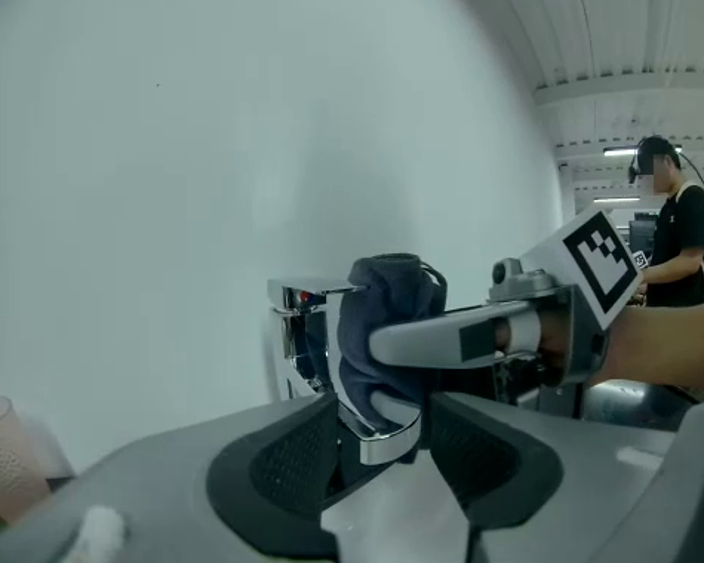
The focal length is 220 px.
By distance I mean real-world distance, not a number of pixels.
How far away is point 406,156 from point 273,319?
1.154 ft

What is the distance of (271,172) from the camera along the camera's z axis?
23.0cm

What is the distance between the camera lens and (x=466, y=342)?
0.359ft

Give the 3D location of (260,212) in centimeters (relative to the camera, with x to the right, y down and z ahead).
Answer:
(-9.7, -7.2, 22.5)

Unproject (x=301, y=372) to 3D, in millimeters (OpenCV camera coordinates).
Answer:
(-42, 73, 172)

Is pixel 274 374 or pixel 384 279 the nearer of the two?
pixel 384 279

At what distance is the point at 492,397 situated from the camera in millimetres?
131

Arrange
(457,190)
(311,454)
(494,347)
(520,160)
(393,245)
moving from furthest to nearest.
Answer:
1. (520,160)
2. (457,190)
3. (393,245)
4. (494,347)
5. (311,454)

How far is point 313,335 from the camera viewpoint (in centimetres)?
17.9

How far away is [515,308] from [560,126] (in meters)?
3.71

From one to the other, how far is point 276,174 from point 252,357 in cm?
20.0

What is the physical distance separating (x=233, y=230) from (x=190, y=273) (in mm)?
58

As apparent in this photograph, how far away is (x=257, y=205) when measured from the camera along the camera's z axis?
223 millimetres

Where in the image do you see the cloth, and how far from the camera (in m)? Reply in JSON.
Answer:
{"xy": [383, 314], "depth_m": 0.134}

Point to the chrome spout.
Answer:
(383, 433)

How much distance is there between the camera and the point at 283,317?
0.17 meters

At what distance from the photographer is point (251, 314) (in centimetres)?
22.3

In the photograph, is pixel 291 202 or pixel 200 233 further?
pixel 291 202

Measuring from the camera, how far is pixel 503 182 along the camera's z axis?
693mm
